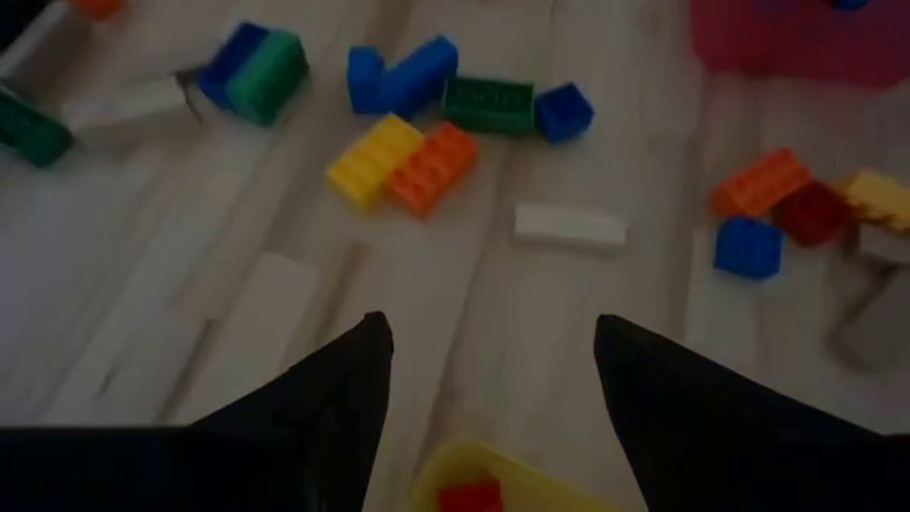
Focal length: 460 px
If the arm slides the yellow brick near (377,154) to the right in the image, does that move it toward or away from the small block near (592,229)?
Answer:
Toward
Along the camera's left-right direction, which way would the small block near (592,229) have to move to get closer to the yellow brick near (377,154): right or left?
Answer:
Left
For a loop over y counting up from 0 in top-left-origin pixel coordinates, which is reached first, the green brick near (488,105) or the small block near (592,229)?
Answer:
The green brick
